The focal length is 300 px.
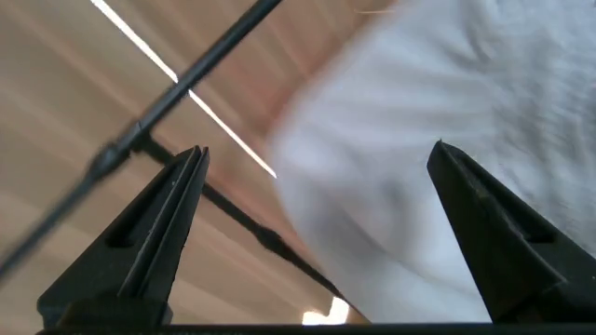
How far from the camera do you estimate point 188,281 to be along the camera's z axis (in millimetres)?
873

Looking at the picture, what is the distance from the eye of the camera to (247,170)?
2.690ft

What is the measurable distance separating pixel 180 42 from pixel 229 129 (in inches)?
8.56

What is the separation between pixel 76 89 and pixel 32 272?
16.98 inches

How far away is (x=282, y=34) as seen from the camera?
28.35 inches

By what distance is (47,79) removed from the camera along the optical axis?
1.769 ft

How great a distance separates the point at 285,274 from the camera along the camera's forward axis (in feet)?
3.49

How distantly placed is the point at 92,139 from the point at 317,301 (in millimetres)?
987

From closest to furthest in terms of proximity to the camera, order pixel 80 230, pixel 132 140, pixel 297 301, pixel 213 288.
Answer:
pixel 132 140, pixel 80 230, pixel 213 288, pixel 297 301

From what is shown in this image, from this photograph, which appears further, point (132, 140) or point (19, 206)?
point (19, 206)

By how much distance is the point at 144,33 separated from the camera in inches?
22.82

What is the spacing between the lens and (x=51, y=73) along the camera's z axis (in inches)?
21.40

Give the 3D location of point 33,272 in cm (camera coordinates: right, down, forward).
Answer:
(-58.1, 23.6, 67.6)

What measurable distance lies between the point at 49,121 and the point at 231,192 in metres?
0.43

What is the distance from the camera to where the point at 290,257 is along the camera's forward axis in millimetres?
576

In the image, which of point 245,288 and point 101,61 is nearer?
point 101,61

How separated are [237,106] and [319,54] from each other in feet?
0.84

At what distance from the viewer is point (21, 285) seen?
2.203ft

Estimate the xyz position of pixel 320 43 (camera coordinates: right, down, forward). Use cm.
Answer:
(6.9, -31.5, 77.4)

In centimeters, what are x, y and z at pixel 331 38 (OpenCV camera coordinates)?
(9.6, -33.1, 78.4)

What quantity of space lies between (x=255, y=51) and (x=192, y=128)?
23.2 cm

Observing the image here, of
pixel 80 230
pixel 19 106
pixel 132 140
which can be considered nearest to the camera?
pixel 132 140

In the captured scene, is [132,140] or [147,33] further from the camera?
[147,33]
